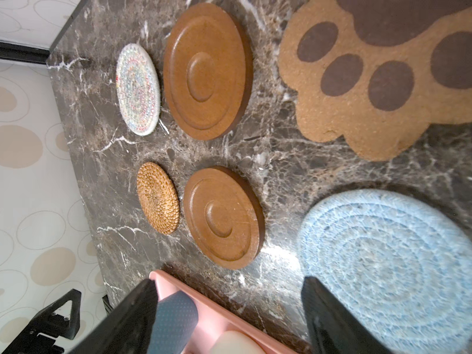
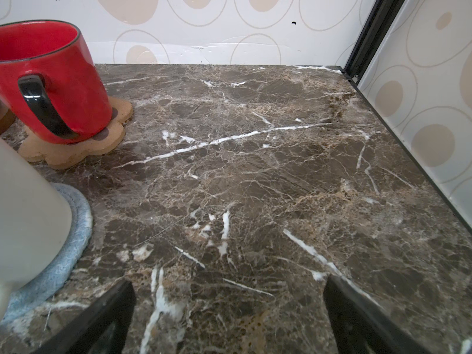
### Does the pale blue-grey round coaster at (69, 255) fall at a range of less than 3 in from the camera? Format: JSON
{"answer": false}

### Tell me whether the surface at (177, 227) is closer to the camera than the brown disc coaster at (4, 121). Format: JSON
{"answer": true}

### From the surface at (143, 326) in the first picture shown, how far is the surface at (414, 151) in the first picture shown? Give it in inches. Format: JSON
{"answer_in": 6.4}

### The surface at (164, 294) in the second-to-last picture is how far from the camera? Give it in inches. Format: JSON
{"answer_in": 14.0}

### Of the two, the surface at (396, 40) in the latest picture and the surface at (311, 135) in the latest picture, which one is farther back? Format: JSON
{"answer": "surface at (396, 40) in the latest picture"}

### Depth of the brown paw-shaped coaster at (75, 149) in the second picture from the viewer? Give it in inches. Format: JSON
{"answer_in": 8.3}

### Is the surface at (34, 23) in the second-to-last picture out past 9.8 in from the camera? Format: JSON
{"answer": true}

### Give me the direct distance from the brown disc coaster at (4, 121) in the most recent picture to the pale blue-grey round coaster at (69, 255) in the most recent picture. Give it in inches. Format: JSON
{"answer_in": 8.0}

